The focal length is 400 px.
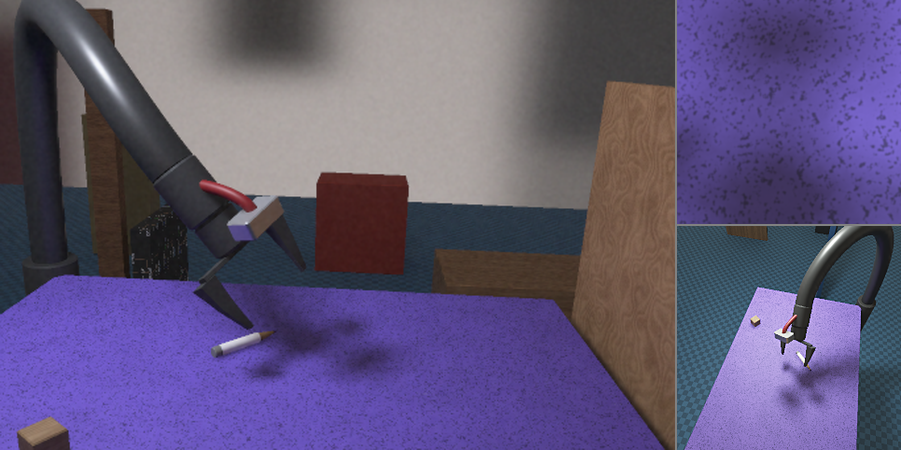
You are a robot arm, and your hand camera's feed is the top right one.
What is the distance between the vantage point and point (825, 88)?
0.21 meters

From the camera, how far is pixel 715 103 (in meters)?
0.24

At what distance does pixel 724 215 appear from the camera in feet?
0.74

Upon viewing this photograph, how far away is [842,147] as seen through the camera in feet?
0.66
